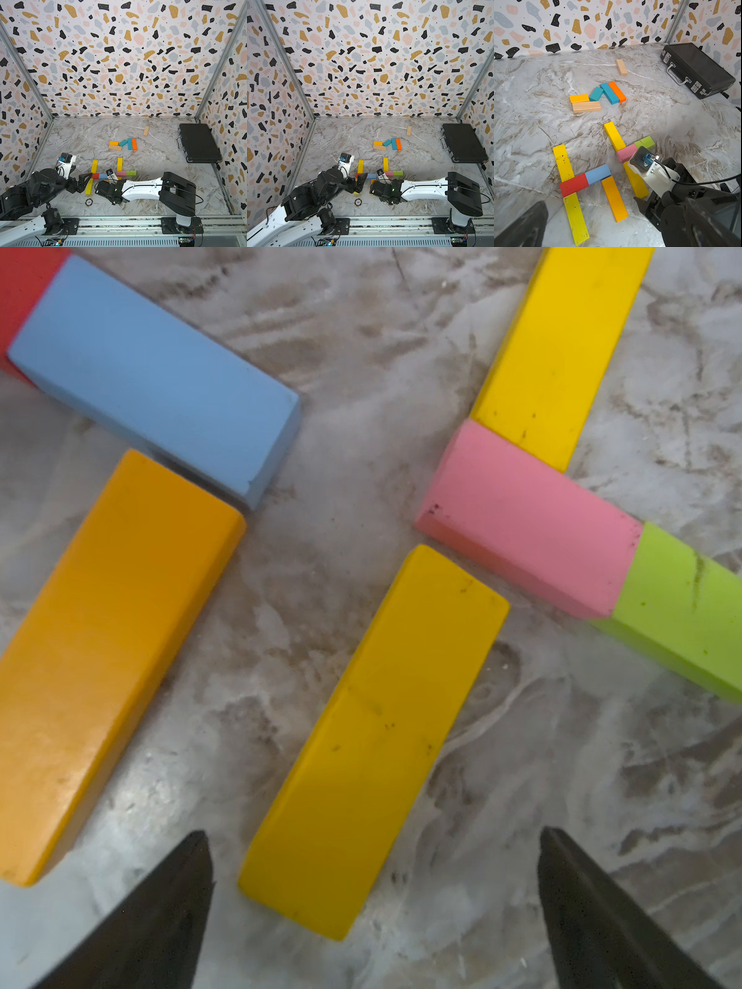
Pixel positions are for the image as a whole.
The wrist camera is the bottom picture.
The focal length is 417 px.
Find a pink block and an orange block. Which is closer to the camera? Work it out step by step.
Pink block: at (524, 516), depth ≈ 11.4 cm
Orange block: at (69, 671), depth ≈ 9.2 cm
Compare the depths: 9.2 < 11.4
Closer: orange block
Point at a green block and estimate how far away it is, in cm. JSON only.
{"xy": [705, 614], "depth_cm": 12.2}
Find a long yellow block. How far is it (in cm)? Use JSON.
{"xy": [371, 742], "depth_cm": 10.3}
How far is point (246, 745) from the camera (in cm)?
11.2
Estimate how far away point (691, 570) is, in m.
0.122
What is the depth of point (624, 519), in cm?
11.9
